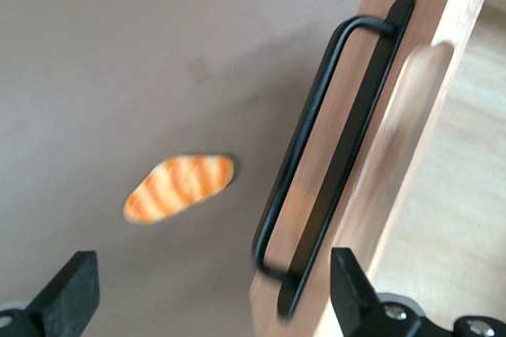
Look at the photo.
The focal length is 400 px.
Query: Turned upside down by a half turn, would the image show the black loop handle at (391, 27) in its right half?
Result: No.
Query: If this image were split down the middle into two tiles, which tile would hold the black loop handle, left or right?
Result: Right.
